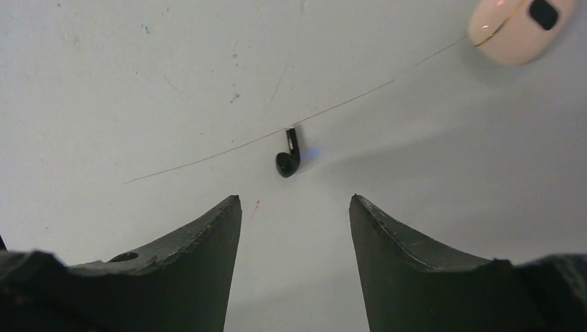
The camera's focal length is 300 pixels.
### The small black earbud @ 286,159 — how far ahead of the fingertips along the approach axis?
4.0 cm.

